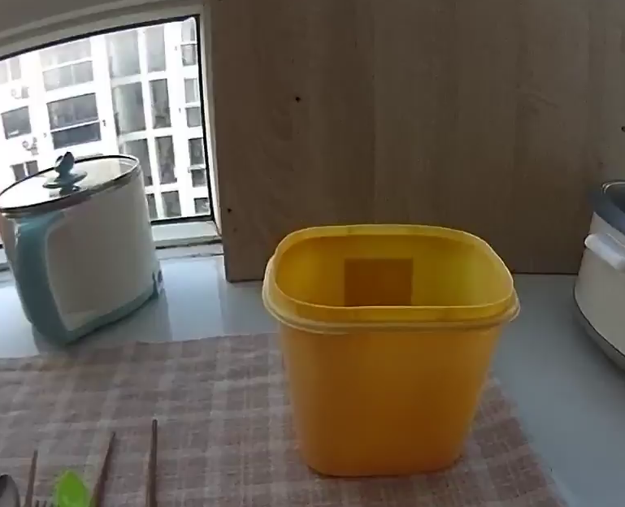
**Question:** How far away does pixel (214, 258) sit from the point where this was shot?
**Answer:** Around 0.643 meters

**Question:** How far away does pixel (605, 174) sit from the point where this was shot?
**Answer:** Around 0.572 meters

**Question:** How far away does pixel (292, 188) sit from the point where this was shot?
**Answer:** Around 0.557 meters

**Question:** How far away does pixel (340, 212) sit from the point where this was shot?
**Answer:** Around 0.569 meters

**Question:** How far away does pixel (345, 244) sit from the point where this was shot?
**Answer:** Around 0.350 meters

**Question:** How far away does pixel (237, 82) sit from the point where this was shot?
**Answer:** Around 0.521 meters

